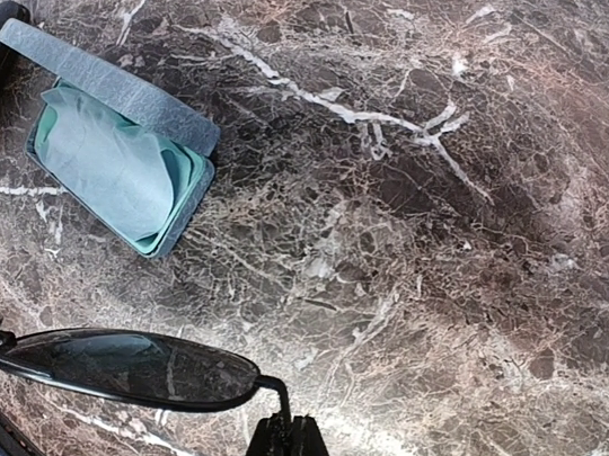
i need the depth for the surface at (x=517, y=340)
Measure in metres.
0.176m.
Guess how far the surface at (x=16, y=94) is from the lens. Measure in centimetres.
27.3cm.
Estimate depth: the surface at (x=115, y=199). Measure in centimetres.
22.0cm.
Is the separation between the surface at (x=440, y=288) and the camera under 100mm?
No.
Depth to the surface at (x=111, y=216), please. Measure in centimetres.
21.5cm.
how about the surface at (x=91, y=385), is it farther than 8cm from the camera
No.
